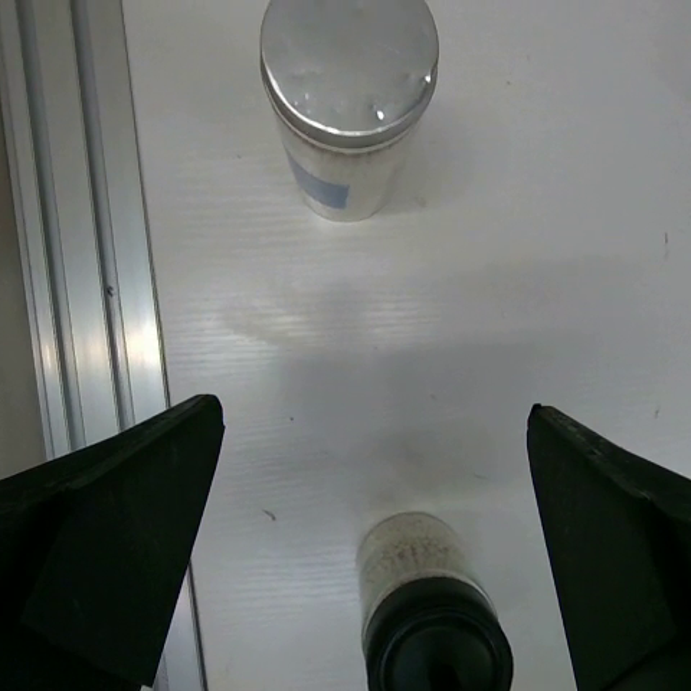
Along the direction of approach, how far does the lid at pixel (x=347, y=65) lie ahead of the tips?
3.8 in.
